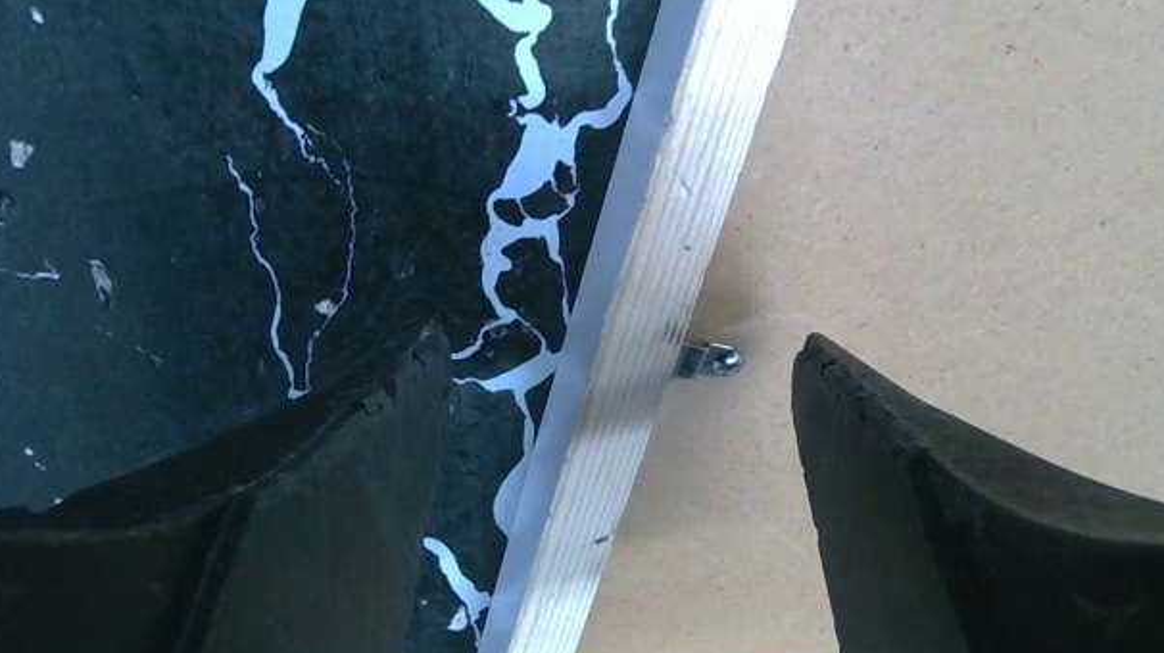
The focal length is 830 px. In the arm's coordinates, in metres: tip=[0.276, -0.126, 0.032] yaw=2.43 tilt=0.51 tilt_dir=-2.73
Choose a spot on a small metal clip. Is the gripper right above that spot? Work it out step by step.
Small metal clip: at (711, 360)
Where the gripper would land: (614, 336)
Error right in the picture ≈ 0.020 m
Error up in the picture ≈ -0.009 m
Picture right, in the arm's axes = (cos(yaw), sin(yaw)) = (cos(2.43), sin(2.43)) = (-0.757, 0.653)
Picture up, in the arm's axes = (-sin(yaw), cos(yaw)) = (-0.653, -0.757)
Move = error right * picture right + error up * picture up = 0.020 * (-0.757, 0.653) + (-0.009) * (-0.653, -0.757) = (-0.009, 0.020) m
Goal = tip + move = (0.276, -0.126) + (-0.009, 0.020) = (0.267, -0.106) m
Length of the move = sqrt((-0.009)^2 + 0.020^2) = 0.022 m
Lined up (within 0.02 m)? 0.022 >= 0.02, so no
